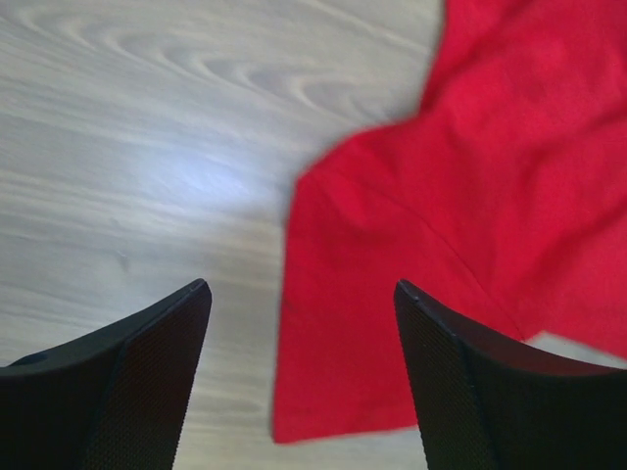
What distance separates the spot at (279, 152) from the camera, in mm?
Approx. 246 millimeters.
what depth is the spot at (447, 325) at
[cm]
Approx. 9.6 centimeters.
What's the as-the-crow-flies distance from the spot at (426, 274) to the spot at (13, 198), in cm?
Approx. 26.3 centimeters.
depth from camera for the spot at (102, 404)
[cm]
Approx. 7.6 centimeters.
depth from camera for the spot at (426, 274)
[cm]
Approx. 27.0 centimeters.
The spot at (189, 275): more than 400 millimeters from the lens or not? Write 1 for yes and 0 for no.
0
